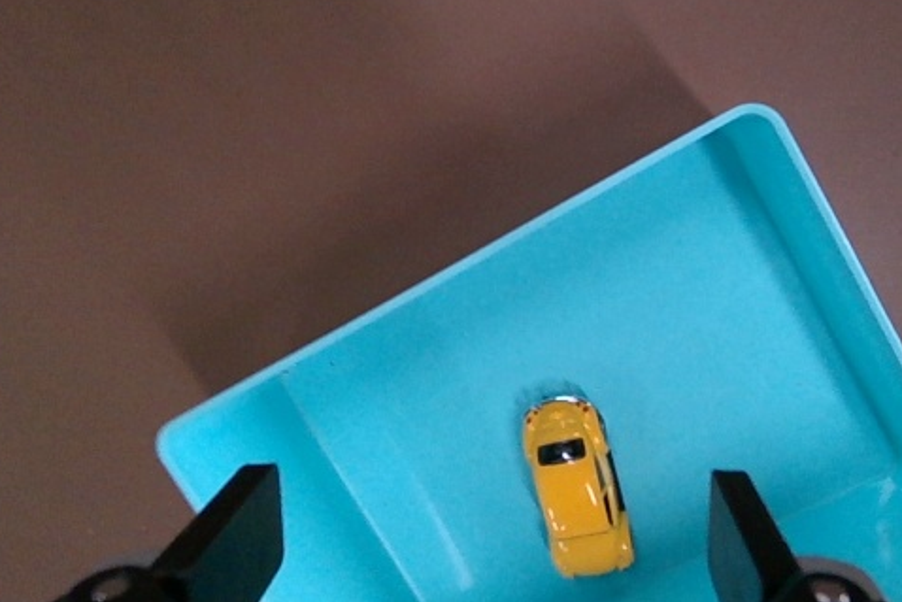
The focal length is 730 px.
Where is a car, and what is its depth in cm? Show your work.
Location: (576, 487)
Edge pixels: (554, 398), (599, 573)
Size in the image = sqrt((599 - 554)**2 + (573 - 398)**2) = 181 px
Real size ~ 10.3 cm
Distance = focal length * real size / size in the image = 730 * 10.3 / 181 = 41.5 cm
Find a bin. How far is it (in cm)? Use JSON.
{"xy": [718, 293], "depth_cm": 40.8}
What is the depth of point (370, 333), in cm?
42.9
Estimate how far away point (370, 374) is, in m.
0.43
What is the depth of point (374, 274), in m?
0.42
